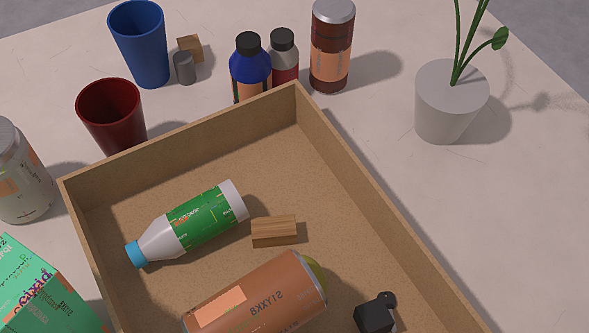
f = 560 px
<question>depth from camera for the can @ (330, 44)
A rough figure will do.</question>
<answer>About 69 cm.</answer>
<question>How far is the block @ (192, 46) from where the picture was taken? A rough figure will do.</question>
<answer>About 78 cm.</answer>
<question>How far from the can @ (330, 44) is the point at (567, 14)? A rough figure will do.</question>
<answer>About 179 cm.</answer>
